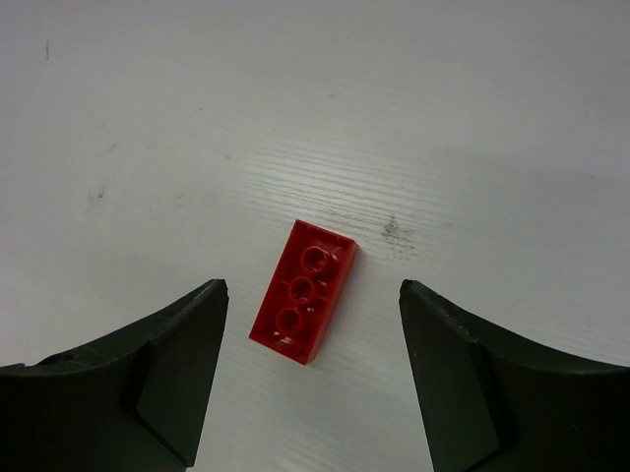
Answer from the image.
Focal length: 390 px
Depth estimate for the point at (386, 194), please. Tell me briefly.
In camera coordinates, the point at (386, 194) has a depth of 20.6 cm.
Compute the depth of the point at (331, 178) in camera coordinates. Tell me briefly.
The camera sees the point at (331, 178) at a depth of 21.6 cm.
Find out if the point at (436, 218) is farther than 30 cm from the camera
No
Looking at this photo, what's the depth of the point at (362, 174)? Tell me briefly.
The point at (362, 174) lies at roughly 21.1 cm from the camera.
